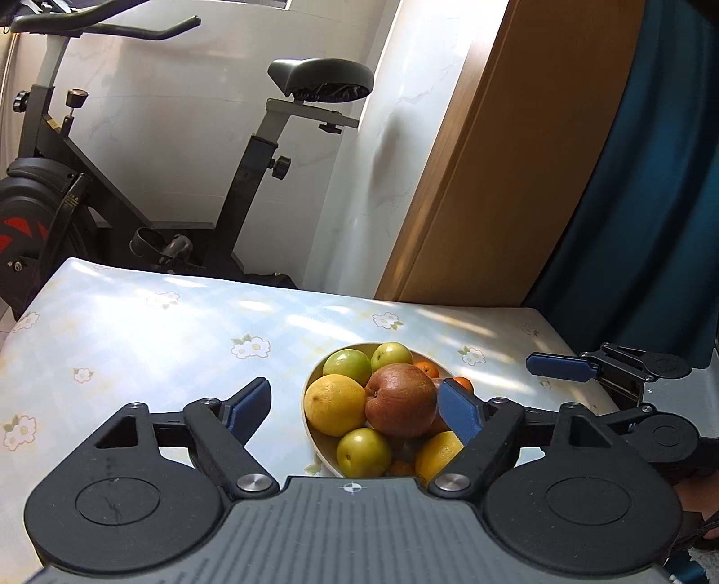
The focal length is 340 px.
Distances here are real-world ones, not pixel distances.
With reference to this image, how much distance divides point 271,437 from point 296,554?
0.261 m

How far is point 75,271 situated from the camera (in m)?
0.357

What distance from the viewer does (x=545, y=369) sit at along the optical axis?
22.1 cm

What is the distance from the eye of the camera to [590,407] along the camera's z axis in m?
0.436

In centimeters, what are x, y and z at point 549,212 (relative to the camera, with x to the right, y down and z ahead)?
(35.6, -16.9, 52.2)

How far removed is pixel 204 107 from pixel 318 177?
0.417 metres

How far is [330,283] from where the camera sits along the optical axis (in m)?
0.934

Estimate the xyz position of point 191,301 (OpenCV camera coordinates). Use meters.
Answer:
(-0.206, -0.005, 0.391)

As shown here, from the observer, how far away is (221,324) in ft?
1.237

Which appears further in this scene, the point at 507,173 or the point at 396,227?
the point at 396,227

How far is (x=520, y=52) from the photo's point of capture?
0.323 metres

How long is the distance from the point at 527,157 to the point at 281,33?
73.2 cm

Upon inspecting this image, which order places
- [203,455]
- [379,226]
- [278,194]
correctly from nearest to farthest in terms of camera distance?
[203,455] < [379,226] < [278,194]

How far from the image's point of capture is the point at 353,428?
0.274m

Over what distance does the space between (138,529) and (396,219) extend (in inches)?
23.36

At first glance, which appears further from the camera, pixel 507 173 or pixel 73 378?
pixel 507 173

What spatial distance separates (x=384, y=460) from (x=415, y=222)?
367 mm

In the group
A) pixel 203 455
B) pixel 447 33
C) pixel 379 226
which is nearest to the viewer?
pixel 203 455

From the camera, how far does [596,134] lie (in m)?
0.431

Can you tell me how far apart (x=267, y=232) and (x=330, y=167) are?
0.952ft

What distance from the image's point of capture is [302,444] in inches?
11.27

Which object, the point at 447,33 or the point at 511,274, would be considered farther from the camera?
the point at 511,274

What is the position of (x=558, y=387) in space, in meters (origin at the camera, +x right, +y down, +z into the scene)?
(0.328, 0.133, 0.457)
